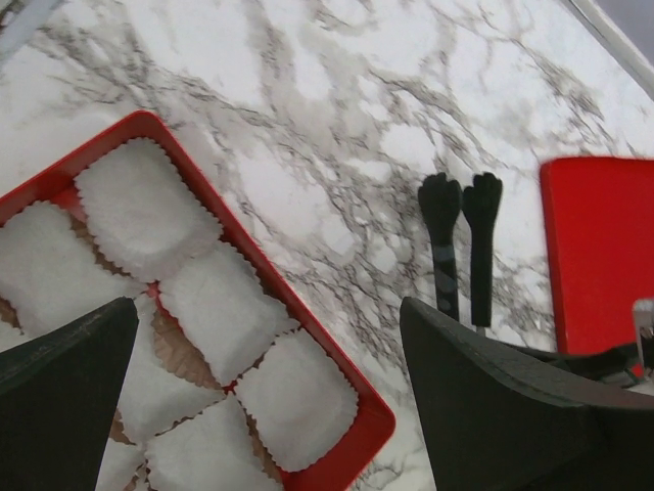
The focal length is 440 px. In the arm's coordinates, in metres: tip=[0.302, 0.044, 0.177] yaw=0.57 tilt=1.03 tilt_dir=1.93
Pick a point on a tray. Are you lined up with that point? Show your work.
Tray: pixel (336, 470)
Going straight down, the gripper lands at: (199, 307)
Error right in the picture ≈ 0.086 m
Error up in the picture ≈ -0.104 m
Picture right, in the arm's axes = (cos(yaw), sin(yaw)) = (cos(0.57), sin(0.57)) = (0.842, 0.540)
Picture up, in the arm's axes = (-sin(yaw), cos(yaw)) = (-0.540, 0.842)
Move = error right × picture right + error up × picture up = 0.086 × (0.842, 0.540) + (-0.104) × (-0.540, 0.842) = (0.129, -0.041) m
Target = tip + move = (0.302, 0.044) + (0.129, -0.041) = (0.431, 0.003) m
Distance to move = √(0.129² + (-0.041)²) = 0.135 m
Lined up (within 0.02 m)? 0.135 ≥ 0.02, so no
